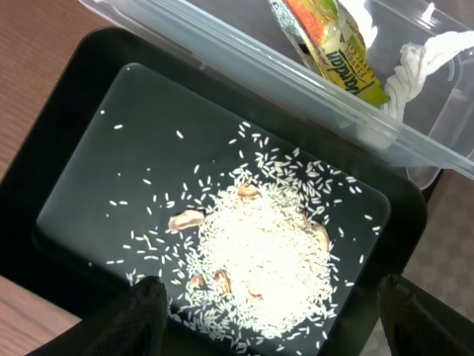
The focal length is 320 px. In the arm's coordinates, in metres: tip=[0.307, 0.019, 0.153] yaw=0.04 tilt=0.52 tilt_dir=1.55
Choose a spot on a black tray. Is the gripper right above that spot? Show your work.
Black tray: pixel (40, 260)
Going straight down, the gripper lands at: (261, 234)
Error right in the picture ≈ -0.171 m
Error up in the picture ≈ -0.022 m
Picture right, in the arm's axes = (cos(yaw), sin(yaw)) = (cos(0.04), sin(0.04)) = (0.999, 0.040)
Picture up, in the arm's axes = (-sin(yaw), cos(yaw)) = (-0.040, 0.999)
Move = error right × picture right + error up × picture up = -0.171 × (0.999, 0.040) + (-0.022) × (-0.040, 0.999) = (-0.170, -0.029) m
Goal = tip + move = (0.307, 0.019) + (-0.170, -0.029) = (0.137, -0.010) m
Length of the move = √((-0.170)² + (-0.029)²) = 0.172 m
Lined up (within 0.02 m)? 0.172 ≥ 0.02, so no
